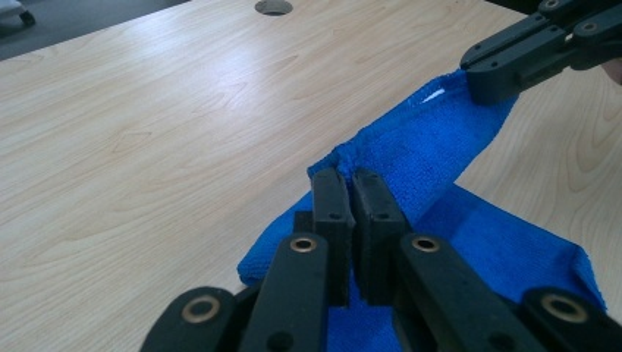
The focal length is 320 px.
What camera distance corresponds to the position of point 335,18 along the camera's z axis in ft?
1.32

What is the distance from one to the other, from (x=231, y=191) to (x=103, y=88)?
0.17 m

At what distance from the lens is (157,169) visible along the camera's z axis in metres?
0.23

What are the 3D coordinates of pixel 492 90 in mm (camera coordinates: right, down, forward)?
(85, -41, 149)

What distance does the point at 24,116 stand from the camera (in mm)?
261

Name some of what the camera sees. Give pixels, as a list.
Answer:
- blue cloth (432, 154)

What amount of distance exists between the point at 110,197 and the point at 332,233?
200 millimetres

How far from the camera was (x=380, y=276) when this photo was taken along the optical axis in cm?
7.6

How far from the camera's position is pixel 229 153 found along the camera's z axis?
0.25 meters

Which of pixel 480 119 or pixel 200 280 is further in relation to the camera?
pixel 200 280

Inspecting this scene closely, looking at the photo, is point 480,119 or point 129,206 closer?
point 480,119

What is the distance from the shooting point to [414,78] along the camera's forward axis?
327mm

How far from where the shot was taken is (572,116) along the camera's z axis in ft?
0.99

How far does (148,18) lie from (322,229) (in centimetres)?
41.0

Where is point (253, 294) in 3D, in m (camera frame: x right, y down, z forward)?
(-0.012, 0.024, 0.066)

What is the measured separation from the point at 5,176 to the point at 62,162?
0.04 metres

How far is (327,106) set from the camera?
291mm

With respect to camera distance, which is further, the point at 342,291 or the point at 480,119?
the point at 480,119
